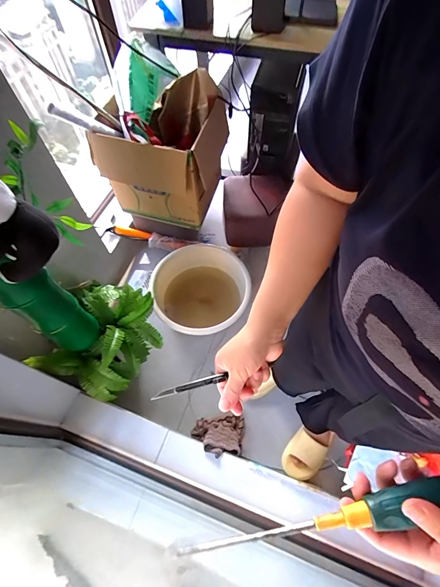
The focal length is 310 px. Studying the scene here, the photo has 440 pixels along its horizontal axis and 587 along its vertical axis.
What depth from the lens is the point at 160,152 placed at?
2.916 ft

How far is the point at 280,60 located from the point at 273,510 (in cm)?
138.8

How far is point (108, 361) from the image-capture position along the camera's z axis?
904 mm

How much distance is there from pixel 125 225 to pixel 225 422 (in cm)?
86.6

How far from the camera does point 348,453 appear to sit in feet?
2.646

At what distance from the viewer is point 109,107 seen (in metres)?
0.952

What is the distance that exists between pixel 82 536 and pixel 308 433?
764 mm

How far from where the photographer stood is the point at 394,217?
0.659 ft

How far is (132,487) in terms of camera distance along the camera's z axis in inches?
33.98

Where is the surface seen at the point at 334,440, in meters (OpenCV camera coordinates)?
(0.367, 0.471, 0.995)

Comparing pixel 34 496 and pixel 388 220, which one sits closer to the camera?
pixel 388 220

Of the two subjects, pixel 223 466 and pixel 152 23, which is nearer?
pixel 223 466

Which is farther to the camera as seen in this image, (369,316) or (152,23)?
(152,23)

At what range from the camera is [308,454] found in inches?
38.46

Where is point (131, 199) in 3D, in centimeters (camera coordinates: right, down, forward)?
(-31.0, -32.9, 109.4)

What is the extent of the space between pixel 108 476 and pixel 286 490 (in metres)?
0.499

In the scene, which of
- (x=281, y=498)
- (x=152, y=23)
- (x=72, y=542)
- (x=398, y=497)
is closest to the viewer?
(x=398, y=497)

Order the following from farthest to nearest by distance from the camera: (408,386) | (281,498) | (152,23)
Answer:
(152,23)
(281,498)
(408,386)

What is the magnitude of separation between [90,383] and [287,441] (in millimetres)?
663

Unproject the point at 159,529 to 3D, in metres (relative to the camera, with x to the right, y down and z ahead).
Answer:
(-0.162, 0.631, 0.831)

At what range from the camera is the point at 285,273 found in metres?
0.371

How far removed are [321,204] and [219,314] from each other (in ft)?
3.421

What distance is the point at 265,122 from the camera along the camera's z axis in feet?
3.672
